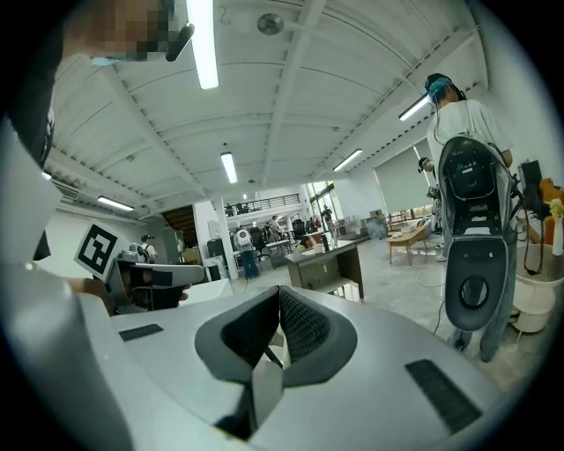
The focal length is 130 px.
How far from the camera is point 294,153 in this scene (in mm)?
3017

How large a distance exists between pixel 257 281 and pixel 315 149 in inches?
138.47

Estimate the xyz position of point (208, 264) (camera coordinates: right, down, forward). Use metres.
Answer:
(-2.023, 1.132, 3.316)

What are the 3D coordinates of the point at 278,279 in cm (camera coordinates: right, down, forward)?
(-6.9, 126.7, 287.5)

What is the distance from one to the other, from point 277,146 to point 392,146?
11.064 feet

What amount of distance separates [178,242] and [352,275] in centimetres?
498.4

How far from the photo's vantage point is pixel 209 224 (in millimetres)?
4716

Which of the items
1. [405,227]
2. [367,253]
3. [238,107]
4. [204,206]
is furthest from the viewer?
[204,206]

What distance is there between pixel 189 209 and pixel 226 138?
318.0 cm

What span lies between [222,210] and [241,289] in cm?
236.9

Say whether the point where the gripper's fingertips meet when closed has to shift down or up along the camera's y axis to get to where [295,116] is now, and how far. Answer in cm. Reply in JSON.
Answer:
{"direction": "up", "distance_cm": 184.0}

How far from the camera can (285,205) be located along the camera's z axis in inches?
187.69

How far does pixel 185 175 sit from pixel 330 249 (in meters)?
3.12

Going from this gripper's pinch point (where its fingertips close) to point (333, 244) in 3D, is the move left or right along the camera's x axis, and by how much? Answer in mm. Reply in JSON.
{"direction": "right", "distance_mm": 581}

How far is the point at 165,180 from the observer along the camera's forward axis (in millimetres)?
2474

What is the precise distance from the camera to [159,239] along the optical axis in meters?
3.96

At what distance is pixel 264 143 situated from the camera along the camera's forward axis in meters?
2.42

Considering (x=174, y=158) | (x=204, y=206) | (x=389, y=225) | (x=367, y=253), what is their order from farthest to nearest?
(x=204, y=206), (x=389, y=225), (x=367, y=253), (x=174, y=158)

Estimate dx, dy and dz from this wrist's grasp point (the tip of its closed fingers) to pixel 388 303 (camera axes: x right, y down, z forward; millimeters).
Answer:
(1182, 831, 1004)

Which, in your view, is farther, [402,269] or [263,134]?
[263,134]

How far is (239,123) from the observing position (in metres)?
1.77

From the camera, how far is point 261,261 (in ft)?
13.31

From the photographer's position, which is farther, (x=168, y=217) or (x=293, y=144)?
(x=168, y=217)

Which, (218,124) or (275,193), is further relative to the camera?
(275,193)

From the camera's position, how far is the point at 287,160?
327.4cm

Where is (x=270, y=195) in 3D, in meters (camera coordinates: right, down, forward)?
(-0.426, -0.997, 4.715)

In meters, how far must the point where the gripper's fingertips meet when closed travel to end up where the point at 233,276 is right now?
4.10
